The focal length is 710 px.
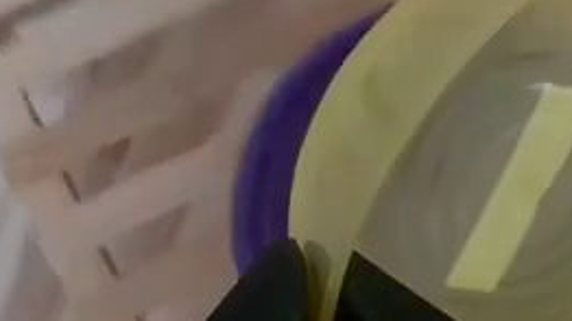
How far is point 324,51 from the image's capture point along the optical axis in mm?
241

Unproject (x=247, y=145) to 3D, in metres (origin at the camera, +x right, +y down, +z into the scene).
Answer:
(-0.013, -0.005, 0.237)

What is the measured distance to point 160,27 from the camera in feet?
0.753

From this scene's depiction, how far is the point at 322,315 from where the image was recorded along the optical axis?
9.1 cm

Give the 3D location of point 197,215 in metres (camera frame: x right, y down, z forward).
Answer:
(-0.030, 0.018, 0.235)

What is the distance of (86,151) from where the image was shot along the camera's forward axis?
0.742ft

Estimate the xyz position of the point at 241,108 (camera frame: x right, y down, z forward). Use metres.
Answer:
(-0.015, -0.018, 0.236)

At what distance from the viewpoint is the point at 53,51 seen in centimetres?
22.2

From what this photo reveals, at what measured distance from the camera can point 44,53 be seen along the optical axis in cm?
22.2

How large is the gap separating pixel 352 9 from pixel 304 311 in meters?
0.177

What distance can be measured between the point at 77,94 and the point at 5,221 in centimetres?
19.2

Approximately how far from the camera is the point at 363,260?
0.319 ft

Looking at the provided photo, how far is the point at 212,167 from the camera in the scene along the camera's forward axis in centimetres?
23.5

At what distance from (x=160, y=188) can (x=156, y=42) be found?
4.8 centimetres

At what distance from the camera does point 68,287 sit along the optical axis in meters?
0.227
